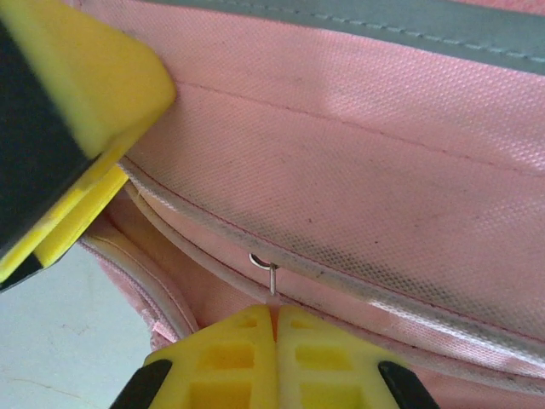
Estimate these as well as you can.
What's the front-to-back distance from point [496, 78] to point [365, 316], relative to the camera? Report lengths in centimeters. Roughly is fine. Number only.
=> 3
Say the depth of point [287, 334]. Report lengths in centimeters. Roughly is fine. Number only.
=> 7
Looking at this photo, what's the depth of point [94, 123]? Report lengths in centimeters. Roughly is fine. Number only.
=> 6
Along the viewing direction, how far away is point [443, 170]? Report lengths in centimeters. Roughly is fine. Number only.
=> 8
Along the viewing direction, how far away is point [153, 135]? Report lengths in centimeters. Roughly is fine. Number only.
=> 10
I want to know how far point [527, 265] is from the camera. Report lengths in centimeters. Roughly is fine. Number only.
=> 7
